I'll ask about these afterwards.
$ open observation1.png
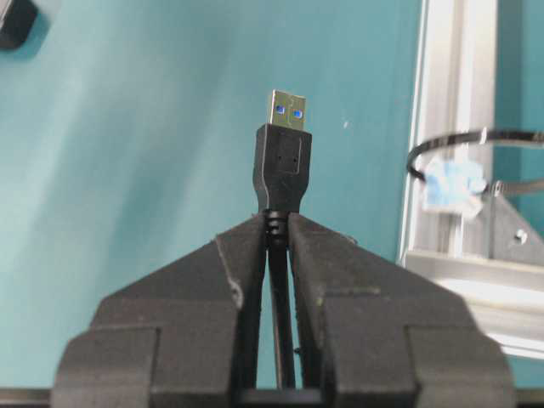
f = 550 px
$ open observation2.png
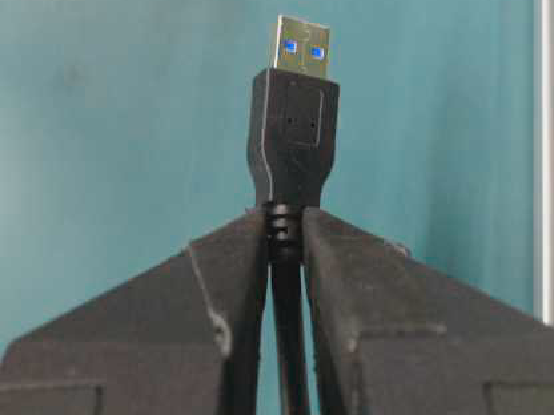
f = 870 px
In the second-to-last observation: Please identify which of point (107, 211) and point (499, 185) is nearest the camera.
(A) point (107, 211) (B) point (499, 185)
B
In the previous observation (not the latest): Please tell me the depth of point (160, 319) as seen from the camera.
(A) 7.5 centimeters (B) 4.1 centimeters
A
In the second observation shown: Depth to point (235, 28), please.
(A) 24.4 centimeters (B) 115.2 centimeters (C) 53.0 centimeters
A
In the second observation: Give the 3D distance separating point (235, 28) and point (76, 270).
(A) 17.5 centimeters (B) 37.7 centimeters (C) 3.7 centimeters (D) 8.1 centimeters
D
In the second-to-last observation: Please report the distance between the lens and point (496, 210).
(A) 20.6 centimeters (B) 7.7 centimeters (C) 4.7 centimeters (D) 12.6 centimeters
A
